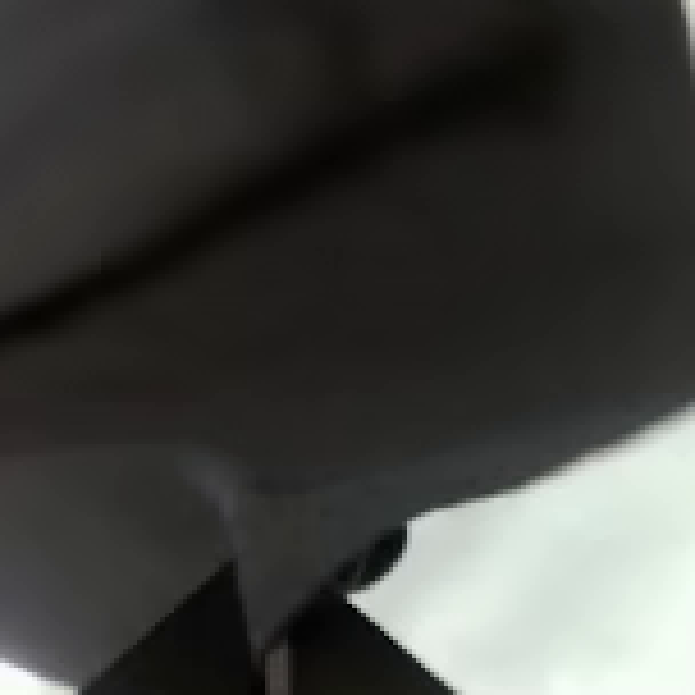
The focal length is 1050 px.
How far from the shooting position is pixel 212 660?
141 millimetres

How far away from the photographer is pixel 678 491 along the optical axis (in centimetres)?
25.5

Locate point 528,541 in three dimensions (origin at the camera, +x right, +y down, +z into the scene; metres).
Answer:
(0.047, 0.051, 0.281)

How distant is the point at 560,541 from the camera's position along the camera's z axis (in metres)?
0.28

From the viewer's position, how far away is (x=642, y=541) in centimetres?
26.3

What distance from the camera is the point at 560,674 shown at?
281 millimetres

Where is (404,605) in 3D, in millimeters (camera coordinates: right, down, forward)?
(16, 75, 304)

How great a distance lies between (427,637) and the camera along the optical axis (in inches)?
11.90

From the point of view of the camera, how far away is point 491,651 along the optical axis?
291 mm

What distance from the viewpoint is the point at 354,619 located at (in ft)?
0.52

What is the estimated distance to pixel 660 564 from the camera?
0.26 metres
